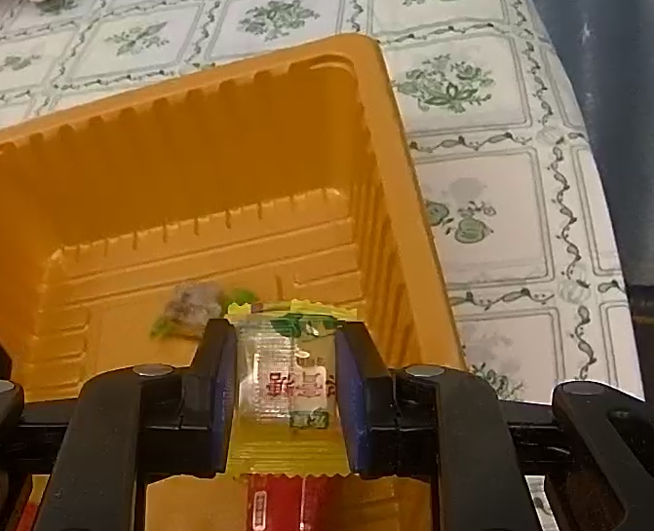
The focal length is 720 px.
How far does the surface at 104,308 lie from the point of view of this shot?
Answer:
33 centimeters.
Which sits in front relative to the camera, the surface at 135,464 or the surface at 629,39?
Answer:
The surface at 135,464.
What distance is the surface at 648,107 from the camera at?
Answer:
82 centimeters.
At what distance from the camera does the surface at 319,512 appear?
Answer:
22 centimeters.
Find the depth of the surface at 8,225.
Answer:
34 centimeters.
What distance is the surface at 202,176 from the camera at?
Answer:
34 centimeters.
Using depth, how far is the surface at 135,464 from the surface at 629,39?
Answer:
83 centimeters.
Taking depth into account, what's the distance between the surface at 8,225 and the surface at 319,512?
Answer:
22 centimeters.
